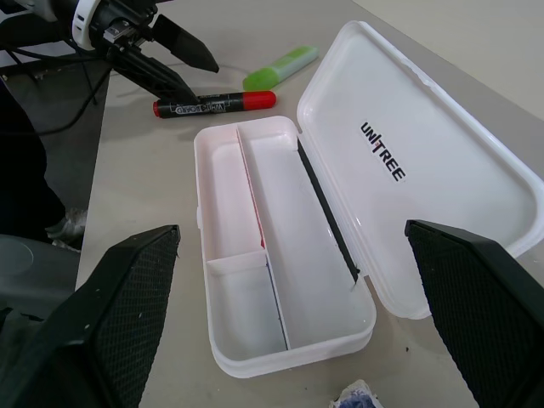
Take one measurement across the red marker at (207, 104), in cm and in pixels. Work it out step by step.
Physical span ≈ 12.1 cm
Edges: (153, 109), (276, 98)
Apparent span = √((276 − 153)² + (109 − 98)²) = 123 px
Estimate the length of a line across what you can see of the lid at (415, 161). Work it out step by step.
Physical span ≈ 9.2 cm
Edges: (344, 239), (463, 110)
Apparent span = √((463 − 344)² + (239 − 110)²) = 176 px
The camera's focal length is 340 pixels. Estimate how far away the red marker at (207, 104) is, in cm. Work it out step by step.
Distance from the camera = focal length × physical span / apparent span = 340 × 12.1 / 123 = 33.4 cm
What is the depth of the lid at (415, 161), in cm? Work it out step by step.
Distance from the camera = focal length × physical span / apparent span = 340 × 9.2 / 176 = 17.8 cm
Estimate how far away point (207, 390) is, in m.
0.170
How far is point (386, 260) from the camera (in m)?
0.181
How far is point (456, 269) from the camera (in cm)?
7.7
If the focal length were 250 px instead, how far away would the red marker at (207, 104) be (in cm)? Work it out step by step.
Distance from the camera = focal length × physical span / apparent span = 250 × 12.1 / 123 = 24.6 cm
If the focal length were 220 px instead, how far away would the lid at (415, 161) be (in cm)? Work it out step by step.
Distance from the camera = focal length × physical span / apparent span = 220 × 9.2 / 176 = 11.5 cm
